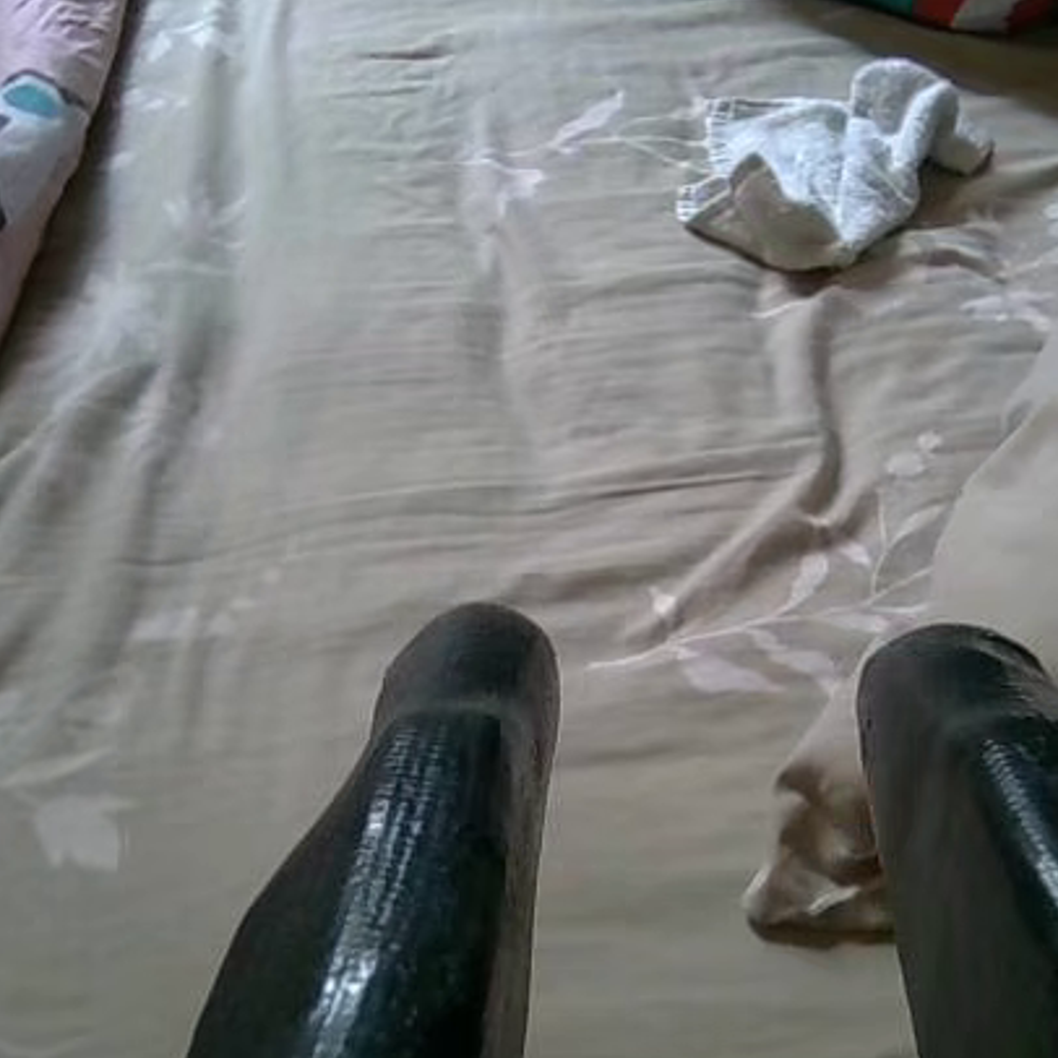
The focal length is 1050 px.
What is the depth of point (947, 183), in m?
0.635
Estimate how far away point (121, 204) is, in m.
0.637
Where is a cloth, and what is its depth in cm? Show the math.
Location: (814, 178)
Edges: (679, 208), (981, 134)
Span in pixels = sqrt((981 - 679)^2 + (208 - 134)^2) = 311 px
Real span ≈ 19.7 cm
Depth = focal length * real span / span in pixels = 1050 * 19.7 / 311 = 66.5 cm
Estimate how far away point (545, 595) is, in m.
0.461
